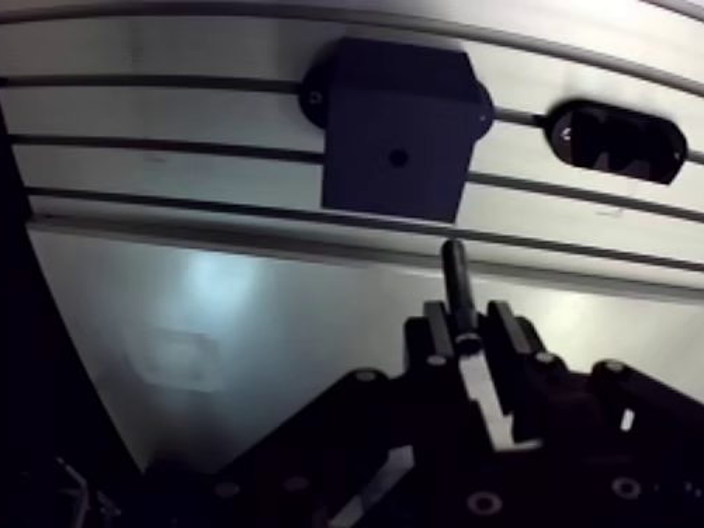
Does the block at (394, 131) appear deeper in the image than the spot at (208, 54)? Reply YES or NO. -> NO
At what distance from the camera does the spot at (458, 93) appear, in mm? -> I'd estimate 252 millimetres.
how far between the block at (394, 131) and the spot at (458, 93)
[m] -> Around 0.037 metres, point to point.
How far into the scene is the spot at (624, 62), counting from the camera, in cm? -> I'd estimate 28.8 centimetres.
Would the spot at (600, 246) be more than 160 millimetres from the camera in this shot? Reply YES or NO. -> YES
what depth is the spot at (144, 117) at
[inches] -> Estimated at 13.3 inches.
